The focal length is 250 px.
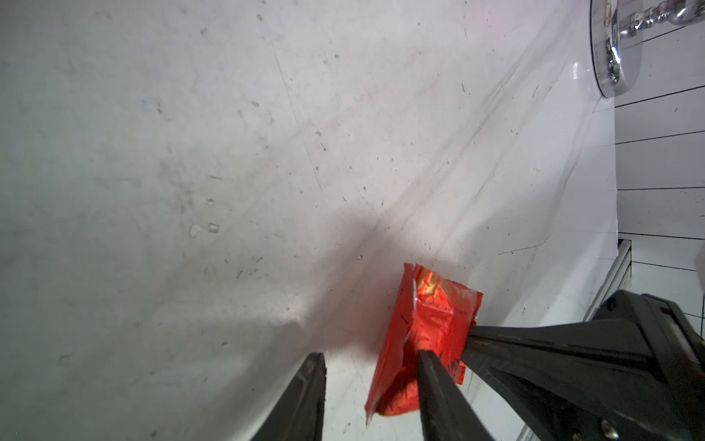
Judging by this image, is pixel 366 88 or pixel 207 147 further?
pixel 366 88

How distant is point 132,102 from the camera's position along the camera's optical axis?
0.068 m

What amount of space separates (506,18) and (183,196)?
0.233m

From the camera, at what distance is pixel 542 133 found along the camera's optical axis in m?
0.230

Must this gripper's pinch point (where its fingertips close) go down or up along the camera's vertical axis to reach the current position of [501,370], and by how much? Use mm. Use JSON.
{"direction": "down", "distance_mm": 21}

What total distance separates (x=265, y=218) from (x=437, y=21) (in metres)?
0.137

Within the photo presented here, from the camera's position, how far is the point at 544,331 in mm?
121

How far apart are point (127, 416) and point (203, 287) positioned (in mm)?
38

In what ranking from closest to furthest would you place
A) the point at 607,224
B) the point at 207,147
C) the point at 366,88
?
the point at 207,147, the point at 366,88, the point at 607,224

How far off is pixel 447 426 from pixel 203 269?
0.082 meters

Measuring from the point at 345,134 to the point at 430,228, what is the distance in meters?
0.070

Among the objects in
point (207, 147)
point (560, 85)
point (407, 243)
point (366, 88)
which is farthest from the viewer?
point (560, 85)

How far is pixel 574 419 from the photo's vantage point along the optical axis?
0.386 ft

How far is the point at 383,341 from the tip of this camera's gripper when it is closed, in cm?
3.5

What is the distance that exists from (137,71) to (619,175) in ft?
2.158

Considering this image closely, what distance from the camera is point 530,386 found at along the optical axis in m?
0.127

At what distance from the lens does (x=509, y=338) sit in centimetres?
12.2

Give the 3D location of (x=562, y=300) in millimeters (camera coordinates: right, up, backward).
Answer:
(228, -85, -285)

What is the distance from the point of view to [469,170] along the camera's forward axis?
0.536ft

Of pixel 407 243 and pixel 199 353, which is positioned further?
pixel 407 243

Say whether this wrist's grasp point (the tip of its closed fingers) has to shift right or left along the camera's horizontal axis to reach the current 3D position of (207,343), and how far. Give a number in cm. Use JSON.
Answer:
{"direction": "left", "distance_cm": 5.2}

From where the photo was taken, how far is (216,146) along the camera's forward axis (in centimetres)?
8.0

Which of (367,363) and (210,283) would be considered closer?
(210,283)

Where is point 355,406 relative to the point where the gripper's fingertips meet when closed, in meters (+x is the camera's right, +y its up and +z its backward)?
(-0.004, -0.034, -0.025)

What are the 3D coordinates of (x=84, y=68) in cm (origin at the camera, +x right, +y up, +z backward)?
(-7.1, 3.6, -6.3)

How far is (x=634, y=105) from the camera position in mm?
413

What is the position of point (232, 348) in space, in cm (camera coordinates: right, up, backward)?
(-4.6, -4.2, -8.7)
